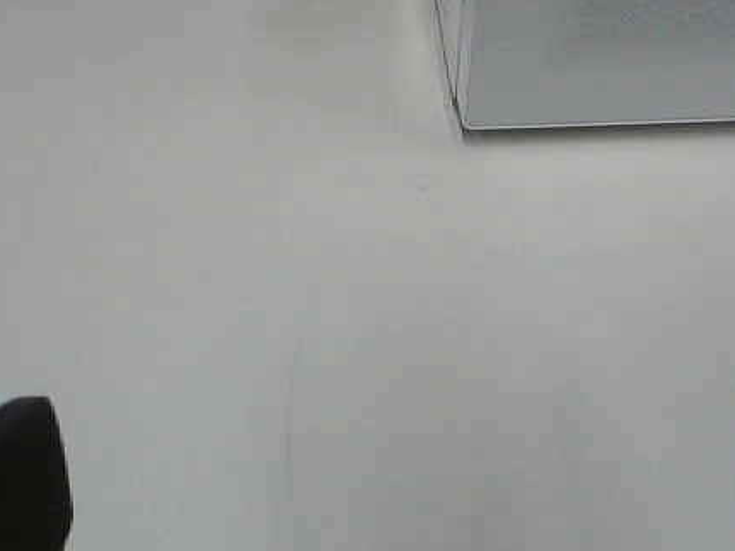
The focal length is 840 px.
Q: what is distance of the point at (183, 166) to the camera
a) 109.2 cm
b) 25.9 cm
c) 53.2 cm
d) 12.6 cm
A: c
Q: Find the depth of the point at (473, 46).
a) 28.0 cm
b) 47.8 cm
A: b
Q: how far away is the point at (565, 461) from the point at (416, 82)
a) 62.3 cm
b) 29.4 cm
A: b
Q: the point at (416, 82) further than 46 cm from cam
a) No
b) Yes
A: b
